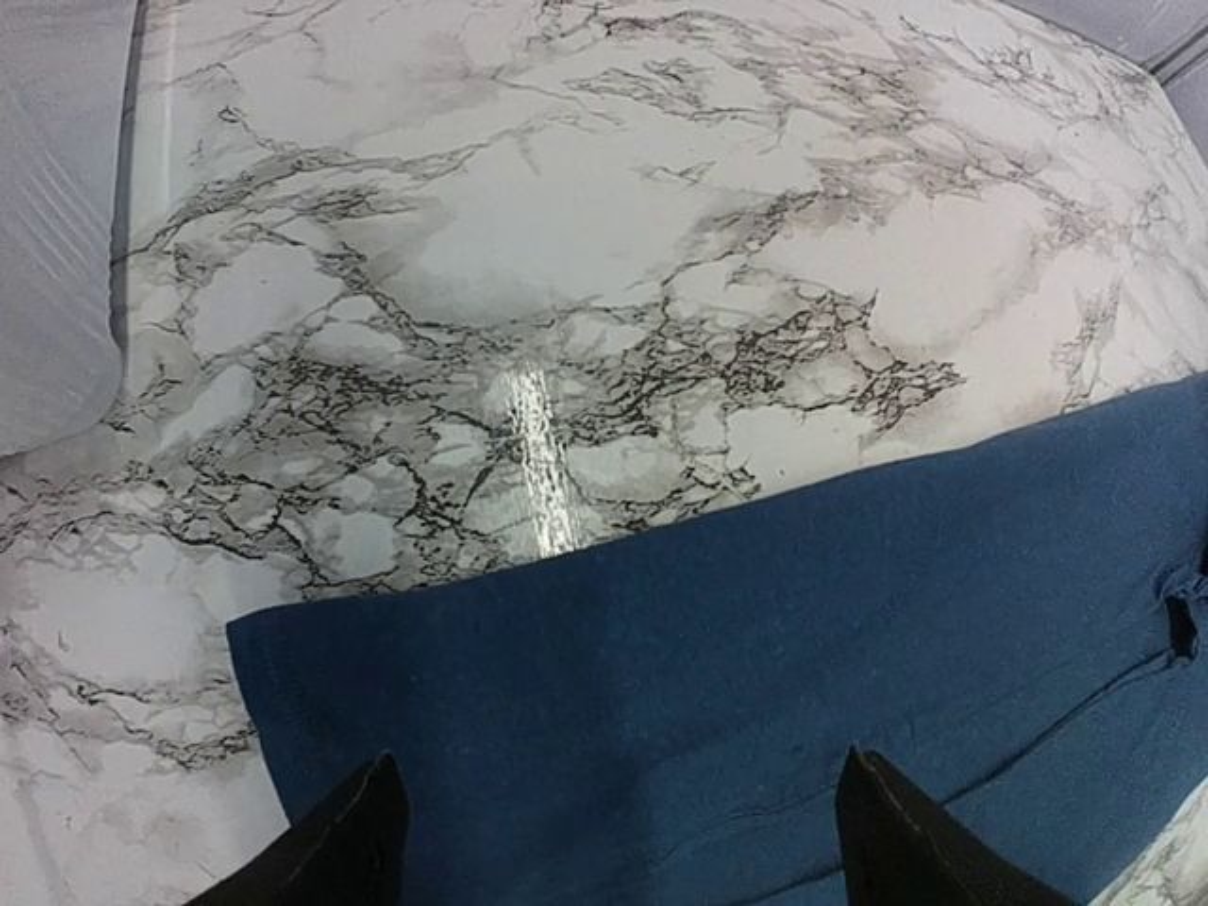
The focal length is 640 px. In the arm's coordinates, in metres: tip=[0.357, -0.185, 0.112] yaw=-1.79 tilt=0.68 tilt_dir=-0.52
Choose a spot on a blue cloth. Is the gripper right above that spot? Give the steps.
Blue cloth: at (618, 721)
Where the gripper would land: (547, 704)
Gap right in the picture ≈ 0.022 m
Gap up in the picture ≈ -0.006 m
Picture right, in the arm's axes = (cos(yaw), sin(yaw)) = (cos(-1.79), sin(-1.79)) = (-0.217, -0.976)
Picture up, in the arm's axes = (-sin(yaw), cos(yaw)) = (0.976, -0.217)
Move = gap right × picture right + gap up × picture up = 0.022 × (-0.217, -0.976) + (-0.006) × (0.976, -0.217) = (-0.011, -0.020) m
Goal = tip + move = (0.357, -0.185) + (-0.011, -0.020) = (0.346, -0.205) m
Length of the move = √((-0.011)² + (-0.020)²) = 0.023 m
Lined up (within 0.02 m)? 0.023 ≥ 0.02, so no
